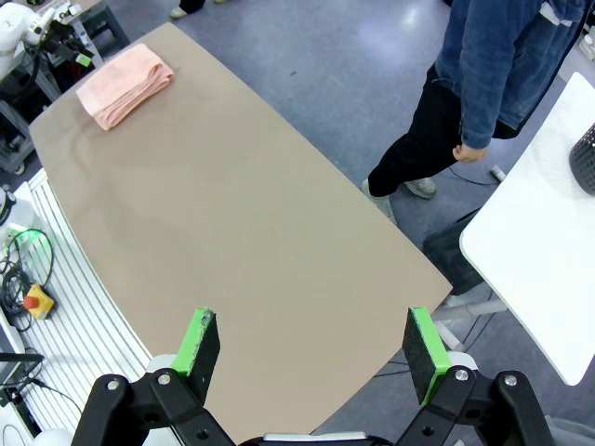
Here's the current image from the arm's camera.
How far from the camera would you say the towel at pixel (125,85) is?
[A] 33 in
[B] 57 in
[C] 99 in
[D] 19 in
A
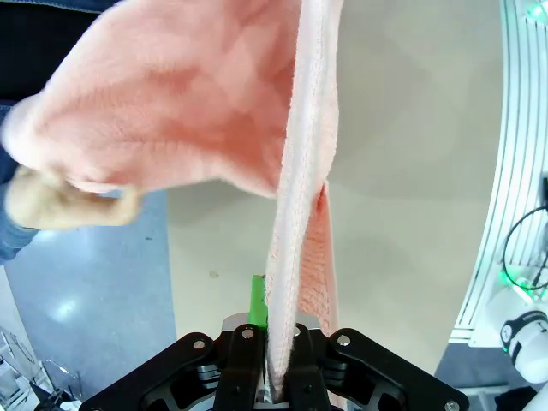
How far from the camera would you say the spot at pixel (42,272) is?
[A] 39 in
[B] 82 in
B
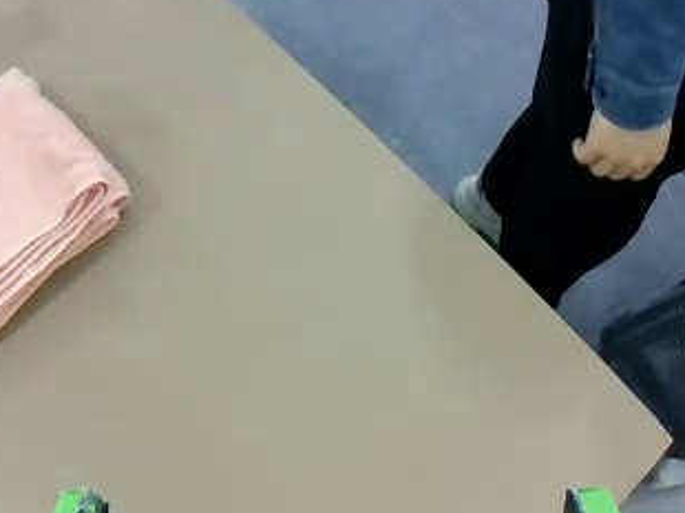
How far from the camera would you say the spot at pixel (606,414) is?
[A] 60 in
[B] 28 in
B
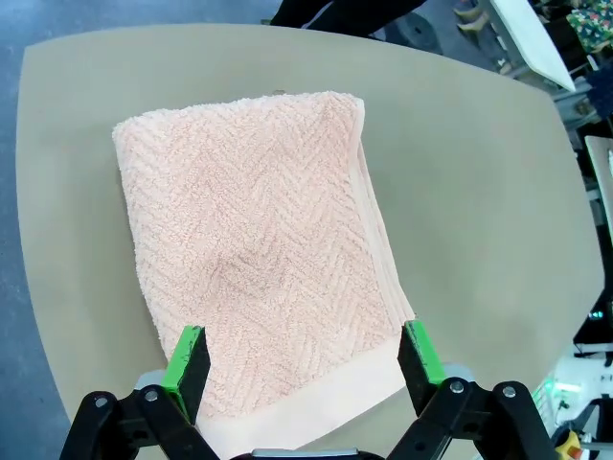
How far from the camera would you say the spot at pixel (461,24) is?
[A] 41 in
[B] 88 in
B
